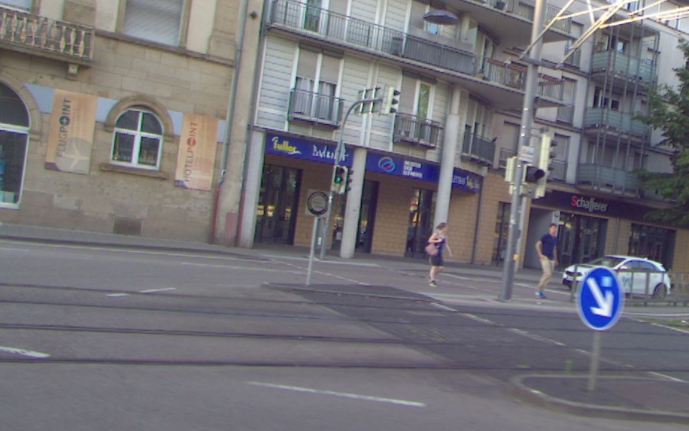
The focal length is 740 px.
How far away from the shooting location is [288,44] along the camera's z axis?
84.9 ft

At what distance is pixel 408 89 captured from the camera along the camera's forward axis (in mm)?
27797

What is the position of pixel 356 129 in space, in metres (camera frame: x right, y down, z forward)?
(0.50, -2.95, 26.97)

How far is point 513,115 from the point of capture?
34396mm

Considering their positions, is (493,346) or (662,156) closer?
(493,346)

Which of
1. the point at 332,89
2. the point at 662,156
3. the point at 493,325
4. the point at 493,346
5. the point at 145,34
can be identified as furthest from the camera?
the point at 662,156

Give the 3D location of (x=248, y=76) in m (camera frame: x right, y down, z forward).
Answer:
(-2.97, -4.32, 25.14)

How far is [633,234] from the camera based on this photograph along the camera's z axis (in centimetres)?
3829

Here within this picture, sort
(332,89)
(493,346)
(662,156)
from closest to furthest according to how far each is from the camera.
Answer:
(493,346), (332,89), (662,156)

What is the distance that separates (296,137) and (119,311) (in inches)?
668

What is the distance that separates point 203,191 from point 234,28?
510cm

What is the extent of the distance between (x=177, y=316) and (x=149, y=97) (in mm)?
15455

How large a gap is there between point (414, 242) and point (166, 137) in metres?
12.6

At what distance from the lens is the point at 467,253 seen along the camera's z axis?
33685 mm

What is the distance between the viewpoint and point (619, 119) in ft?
116

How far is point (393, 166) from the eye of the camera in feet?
91.9

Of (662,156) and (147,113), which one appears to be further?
(662,156)

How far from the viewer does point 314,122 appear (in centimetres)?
2633

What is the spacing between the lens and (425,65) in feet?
89.5

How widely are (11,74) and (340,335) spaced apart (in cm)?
1665

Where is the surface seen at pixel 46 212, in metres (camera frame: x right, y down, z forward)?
(-8.25, -0.08, 23.18)

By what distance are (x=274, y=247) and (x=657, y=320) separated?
15.9m

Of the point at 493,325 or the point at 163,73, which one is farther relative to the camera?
the point at 163,73
